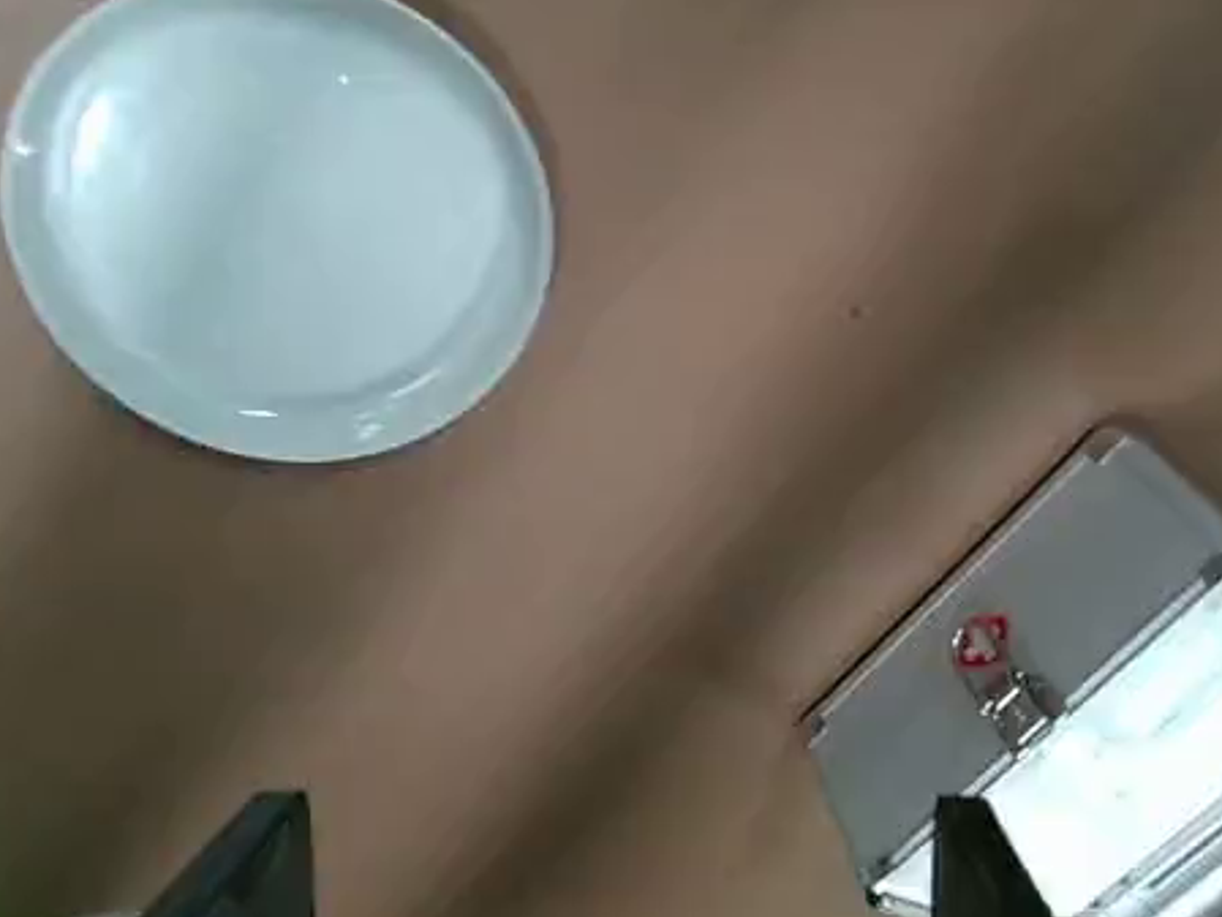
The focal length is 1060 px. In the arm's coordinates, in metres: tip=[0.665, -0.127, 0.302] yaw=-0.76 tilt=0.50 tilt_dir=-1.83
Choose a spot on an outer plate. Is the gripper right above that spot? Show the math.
Outer plate: pixel (273, 197)
Spot straight below the gripper: (470, 200)
Offset right in the image ≈ -0.071 m
Offset up in the image ≈ 0.007 m
Image right, in the arm's axes = (cos(yaw), sin(yaw)) = (cos(-0.76), sin(-0.76)) = (0.725, -0.689)
Image up, in the arm's axes = (-sin(yaw), cos(yaw)) = (0.689, 0.725)
Move = offset right × image right + offset up × image up = -0.071 × (0.725, -0.689) + 0.007 × (0.689, 0.725) = (-0.047, 0.054) m
New position = tip + move = (0.665, -0.127) + (-0.047, 0.054) = (0.618, -0.073) m
Distance to move = √((-0.047)² + 0.054²) = 0.072 m
Lined up (within 0.02 m)? 0.072 ≥ 0.02, so no
